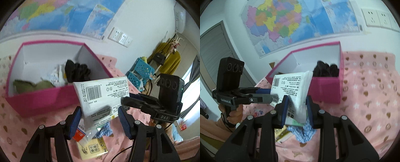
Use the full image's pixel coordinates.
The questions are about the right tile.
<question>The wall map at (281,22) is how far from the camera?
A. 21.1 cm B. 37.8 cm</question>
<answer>B.</answer>
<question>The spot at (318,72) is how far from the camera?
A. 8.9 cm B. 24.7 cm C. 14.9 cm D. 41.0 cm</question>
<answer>B.</answer>
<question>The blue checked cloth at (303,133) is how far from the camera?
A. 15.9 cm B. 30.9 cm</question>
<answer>A.</answer>
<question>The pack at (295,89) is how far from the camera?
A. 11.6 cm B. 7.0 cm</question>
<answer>A.</answer>
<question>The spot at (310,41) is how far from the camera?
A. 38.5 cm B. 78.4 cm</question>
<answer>A.</answer>
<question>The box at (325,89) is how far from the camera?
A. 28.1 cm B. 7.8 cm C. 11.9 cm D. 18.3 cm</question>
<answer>D.</answer>
